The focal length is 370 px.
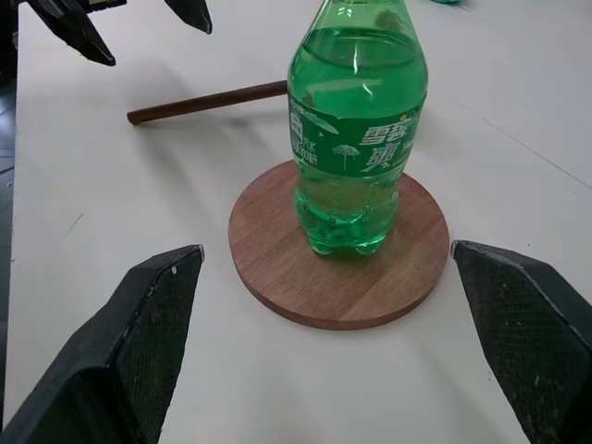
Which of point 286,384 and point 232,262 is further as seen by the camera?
point 232,262

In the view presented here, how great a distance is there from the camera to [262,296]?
0.207 m

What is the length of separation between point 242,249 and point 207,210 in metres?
0.052

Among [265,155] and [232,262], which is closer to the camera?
[232,262]

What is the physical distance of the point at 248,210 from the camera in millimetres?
248

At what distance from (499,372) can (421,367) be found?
11.5cm

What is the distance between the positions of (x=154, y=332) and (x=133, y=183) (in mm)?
239

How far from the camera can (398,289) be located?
20.5 cm

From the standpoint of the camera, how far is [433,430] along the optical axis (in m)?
0.164

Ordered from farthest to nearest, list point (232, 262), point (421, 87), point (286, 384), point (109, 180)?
1. point (109, 180)
2. point (232, 262)
3. point (286, 384)
4. point (421, 87)

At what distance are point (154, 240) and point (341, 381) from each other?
0.149 m

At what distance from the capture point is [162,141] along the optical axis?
315 millimetres

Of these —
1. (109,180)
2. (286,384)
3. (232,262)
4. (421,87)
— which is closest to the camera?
(421,87)

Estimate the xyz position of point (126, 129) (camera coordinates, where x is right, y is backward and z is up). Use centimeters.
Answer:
(-14.9, -32.7, 8.4)

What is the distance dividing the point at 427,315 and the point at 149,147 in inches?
9.90

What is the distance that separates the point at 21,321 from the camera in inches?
8.30

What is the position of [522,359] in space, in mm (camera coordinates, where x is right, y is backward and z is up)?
(45, -71, -27)

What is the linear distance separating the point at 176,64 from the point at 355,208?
1.021 ft

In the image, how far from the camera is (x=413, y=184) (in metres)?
0.259

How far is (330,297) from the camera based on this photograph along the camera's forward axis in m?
0.203

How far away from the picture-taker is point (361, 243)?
207 mm

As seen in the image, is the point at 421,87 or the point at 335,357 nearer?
the point at 421,87

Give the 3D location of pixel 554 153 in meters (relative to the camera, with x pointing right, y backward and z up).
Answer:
(0.209, -0.289, 0.055)
